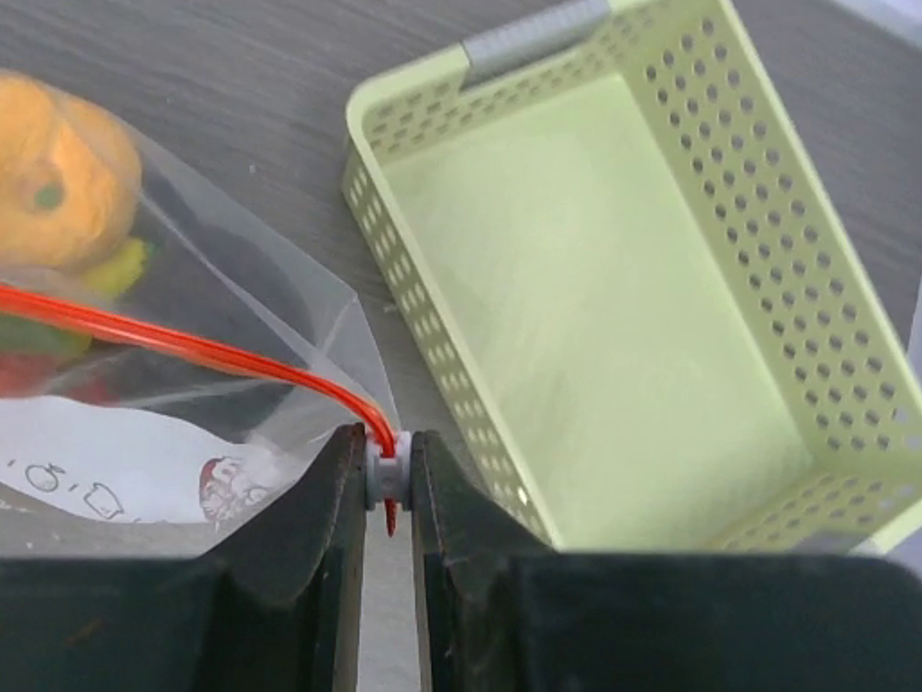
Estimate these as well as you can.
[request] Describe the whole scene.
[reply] A dark two-fingered gripper is pinching a red strip at the edge of a clear bag that holds colorful items, including something round and orange. To the right is an empty pale green basket with holes in its sides. Both are over a gray surface with a streaky grain.
[request] What's the depth to the basket at (813, 279)? In meters, please.
[reply] 0.368 m
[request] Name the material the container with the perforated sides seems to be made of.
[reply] Molded plastic
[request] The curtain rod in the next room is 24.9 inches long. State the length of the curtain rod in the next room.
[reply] The curtain rod in the next room is 24.9 inches long.
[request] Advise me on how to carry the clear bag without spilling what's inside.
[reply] Keep a firm grip on the gathered edge and lift slowly, letting the contents hang below it.
